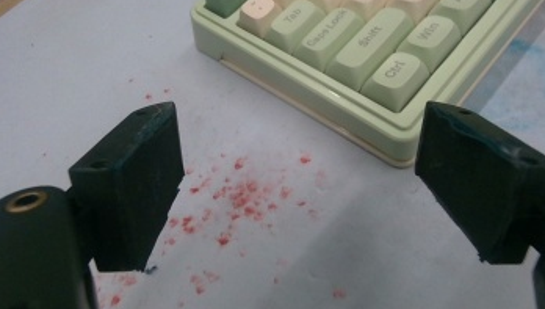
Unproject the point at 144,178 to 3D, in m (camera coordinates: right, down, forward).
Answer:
(-0.031, 0.006, 0.083)

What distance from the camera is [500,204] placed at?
2.91 inches

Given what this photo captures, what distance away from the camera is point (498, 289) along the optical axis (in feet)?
0.364

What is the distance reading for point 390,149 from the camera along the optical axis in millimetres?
133

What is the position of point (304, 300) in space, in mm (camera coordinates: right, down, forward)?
(12, 54, 127)

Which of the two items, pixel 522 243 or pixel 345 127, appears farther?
pixel 345 127

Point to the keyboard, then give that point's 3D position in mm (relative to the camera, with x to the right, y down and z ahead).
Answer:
[365, 44], at (39, -46, 139)

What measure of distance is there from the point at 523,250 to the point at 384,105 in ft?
0.233

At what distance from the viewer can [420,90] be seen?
13.0cm

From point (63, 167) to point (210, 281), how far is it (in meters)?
0.120

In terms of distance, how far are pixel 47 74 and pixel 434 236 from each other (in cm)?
27.2

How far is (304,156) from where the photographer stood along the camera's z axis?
157 mm

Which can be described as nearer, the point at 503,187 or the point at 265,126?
the point at 503,187

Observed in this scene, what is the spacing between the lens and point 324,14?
0.158 m

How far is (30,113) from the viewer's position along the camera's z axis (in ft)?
0.763

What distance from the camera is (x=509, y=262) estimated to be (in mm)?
77

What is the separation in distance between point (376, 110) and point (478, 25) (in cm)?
5.8

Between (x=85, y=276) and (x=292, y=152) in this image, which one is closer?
(x=85, y=276)
